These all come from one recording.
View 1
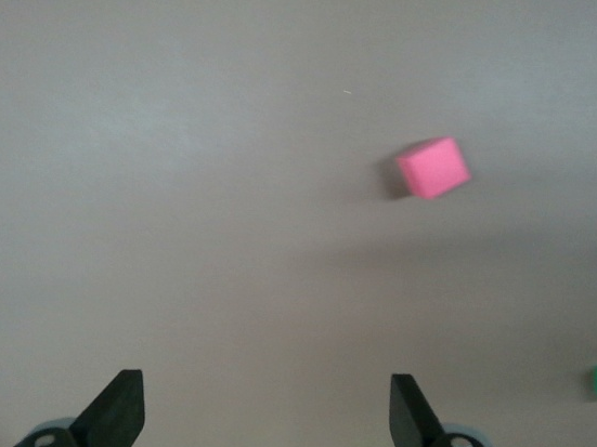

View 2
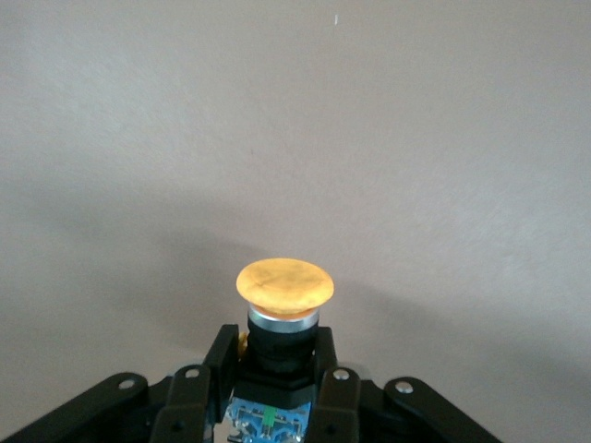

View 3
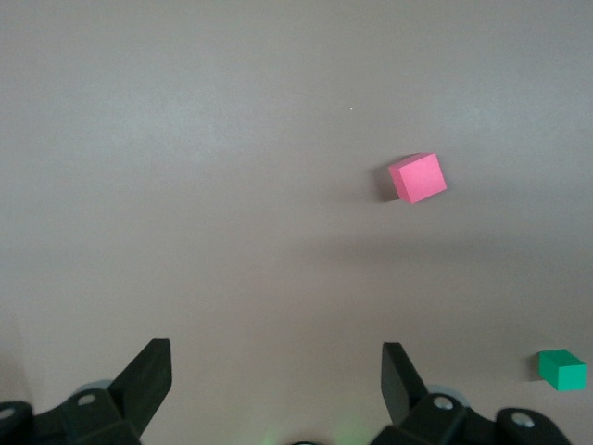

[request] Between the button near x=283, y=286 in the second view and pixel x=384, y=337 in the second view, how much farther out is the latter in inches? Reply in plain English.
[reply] Pixel x=384, y=337 in the second view is farther from the camera than the button near x=283, y=286 in the second view by 4.4 inches.
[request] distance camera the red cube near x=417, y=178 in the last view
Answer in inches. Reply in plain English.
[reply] From where the picture was taken, the red cube near x=417, y=178 in the last view is about 21.5 inches away.
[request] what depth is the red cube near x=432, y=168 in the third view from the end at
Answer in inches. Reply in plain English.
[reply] The depth of the red cube near x=432, y=168 in the third view from the end is 21.1 inches.
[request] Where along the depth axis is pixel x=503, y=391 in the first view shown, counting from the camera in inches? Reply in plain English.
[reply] The depth of pixel x=503, y=391 in the first view shown is 25.9 inches.
